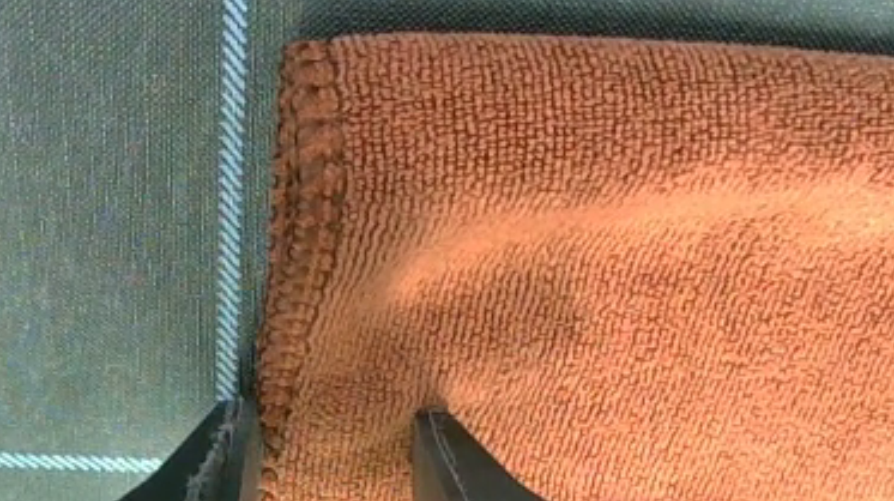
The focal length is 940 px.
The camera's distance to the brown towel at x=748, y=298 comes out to 141 millimeters.
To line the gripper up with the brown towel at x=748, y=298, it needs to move 63 millimeters right.
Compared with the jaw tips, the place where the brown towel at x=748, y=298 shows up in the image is higher.
